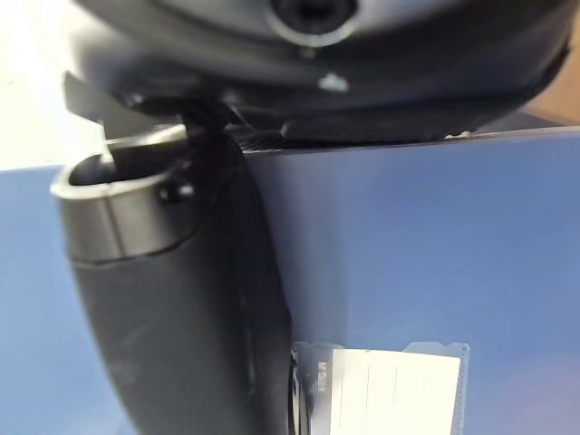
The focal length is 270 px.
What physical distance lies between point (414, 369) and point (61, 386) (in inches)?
4.94

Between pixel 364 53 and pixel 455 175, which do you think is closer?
pixel 364 53

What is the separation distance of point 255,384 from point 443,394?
0.062 m

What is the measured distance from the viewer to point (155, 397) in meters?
0.058

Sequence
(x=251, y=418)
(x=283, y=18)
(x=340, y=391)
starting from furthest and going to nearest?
(x=340, y=391) > (x=251, y=418) > (x=283, y=18)

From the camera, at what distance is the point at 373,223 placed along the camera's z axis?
74mm

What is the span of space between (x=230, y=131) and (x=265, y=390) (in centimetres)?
6.3

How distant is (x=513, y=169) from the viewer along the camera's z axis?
6.7cm

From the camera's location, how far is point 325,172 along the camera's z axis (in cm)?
7.1

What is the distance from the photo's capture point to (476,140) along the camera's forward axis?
67 millimetres

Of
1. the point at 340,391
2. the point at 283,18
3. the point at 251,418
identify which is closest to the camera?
the point at 283,18

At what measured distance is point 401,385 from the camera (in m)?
0.085

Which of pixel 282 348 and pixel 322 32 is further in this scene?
pixel 282 348

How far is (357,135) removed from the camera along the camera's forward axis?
65mm

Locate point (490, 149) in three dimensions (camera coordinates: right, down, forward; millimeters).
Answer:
(47, -18, 67)

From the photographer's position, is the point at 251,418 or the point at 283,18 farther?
the point at 251,418

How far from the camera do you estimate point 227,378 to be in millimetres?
58

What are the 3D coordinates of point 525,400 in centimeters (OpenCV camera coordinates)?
(7.0, 5.4, 8.2)

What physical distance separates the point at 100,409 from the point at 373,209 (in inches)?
4.60

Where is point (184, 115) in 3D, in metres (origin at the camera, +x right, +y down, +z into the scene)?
(-0.023, -0.021, 0.055)

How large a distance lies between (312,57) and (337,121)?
0.054 feet

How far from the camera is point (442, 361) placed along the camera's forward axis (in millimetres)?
81

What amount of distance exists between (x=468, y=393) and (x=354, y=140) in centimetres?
8.4
